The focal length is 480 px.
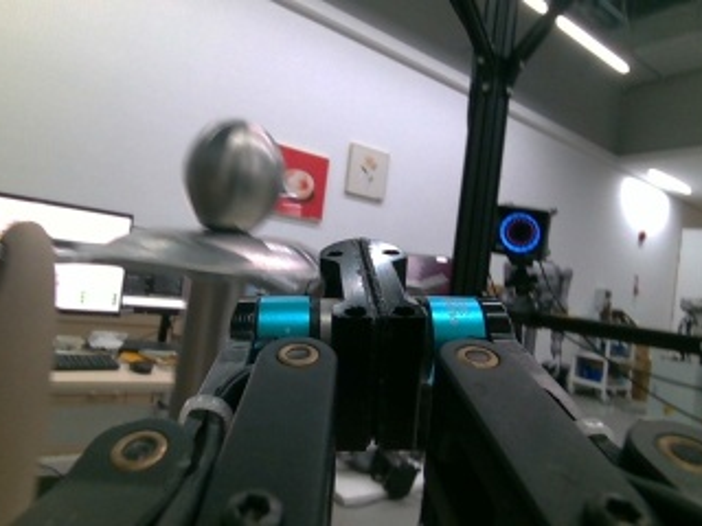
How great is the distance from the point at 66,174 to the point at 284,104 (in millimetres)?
1385

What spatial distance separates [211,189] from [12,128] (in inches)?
108.78

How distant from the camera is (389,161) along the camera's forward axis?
11.778 ft

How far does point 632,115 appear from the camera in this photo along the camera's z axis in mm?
5372

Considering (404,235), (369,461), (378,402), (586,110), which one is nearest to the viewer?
(378,402)

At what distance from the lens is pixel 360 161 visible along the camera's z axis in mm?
3452

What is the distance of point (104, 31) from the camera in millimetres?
2461

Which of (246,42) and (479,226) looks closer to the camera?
(479,226)

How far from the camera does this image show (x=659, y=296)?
5771mm

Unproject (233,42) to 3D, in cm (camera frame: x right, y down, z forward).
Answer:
(-72.3, -135.4, 286.6)

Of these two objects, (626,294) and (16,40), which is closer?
(16,40)

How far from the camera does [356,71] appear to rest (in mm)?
3389

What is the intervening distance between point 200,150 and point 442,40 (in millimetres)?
4103

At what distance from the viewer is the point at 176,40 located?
2675 millimetres

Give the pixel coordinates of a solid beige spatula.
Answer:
[1, 371]

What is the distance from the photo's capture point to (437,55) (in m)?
3.773

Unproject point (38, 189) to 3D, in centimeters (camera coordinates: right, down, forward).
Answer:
(-160.8, -37.8, 231.9)

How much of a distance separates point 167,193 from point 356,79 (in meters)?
1.586
